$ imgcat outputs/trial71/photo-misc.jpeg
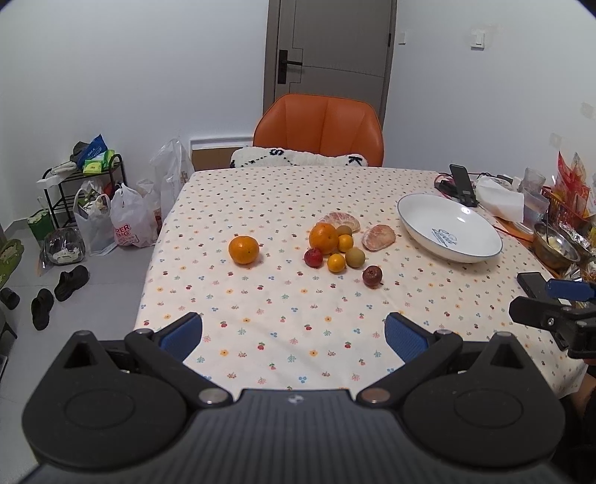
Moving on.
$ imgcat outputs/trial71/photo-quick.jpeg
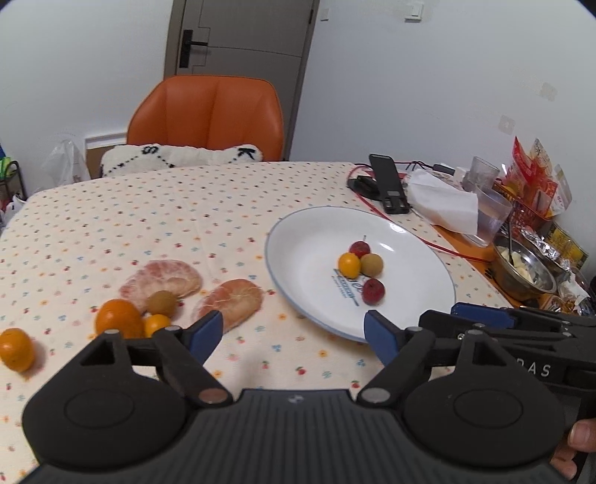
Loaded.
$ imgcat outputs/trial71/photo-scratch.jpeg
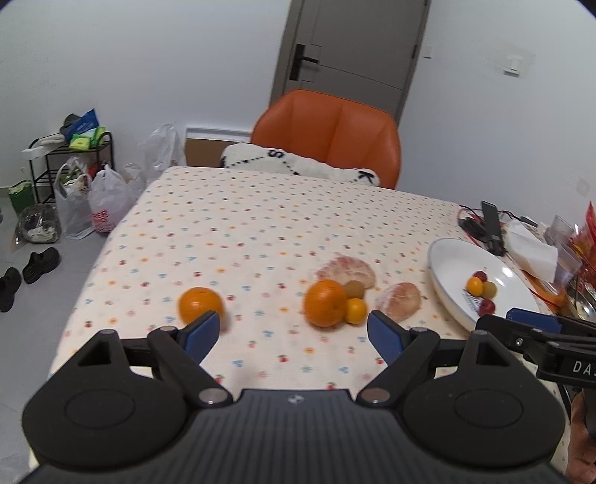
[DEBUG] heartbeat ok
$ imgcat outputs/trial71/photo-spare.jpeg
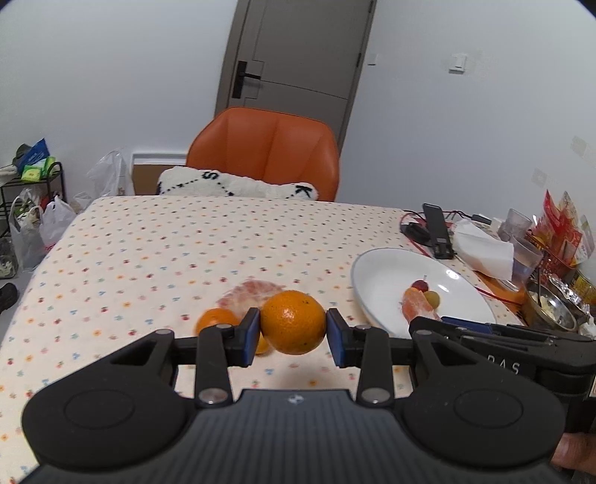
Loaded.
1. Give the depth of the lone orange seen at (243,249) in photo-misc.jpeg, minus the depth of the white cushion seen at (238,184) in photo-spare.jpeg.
-41.8 cm.
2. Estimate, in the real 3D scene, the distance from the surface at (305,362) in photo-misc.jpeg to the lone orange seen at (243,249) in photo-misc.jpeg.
16.1 cm.
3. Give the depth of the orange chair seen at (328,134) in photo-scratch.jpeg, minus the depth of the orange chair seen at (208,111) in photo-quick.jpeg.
11.2 cm.
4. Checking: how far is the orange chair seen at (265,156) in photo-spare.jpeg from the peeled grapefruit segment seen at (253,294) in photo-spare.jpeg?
66.7 cm.
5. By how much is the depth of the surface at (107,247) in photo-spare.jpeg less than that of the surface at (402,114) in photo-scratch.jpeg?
131.2 cm.
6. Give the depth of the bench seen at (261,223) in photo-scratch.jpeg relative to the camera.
37.5 cm.
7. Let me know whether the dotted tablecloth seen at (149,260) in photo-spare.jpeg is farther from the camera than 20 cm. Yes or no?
Yes.
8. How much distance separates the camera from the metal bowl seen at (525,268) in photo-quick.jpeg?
36.6 cm.
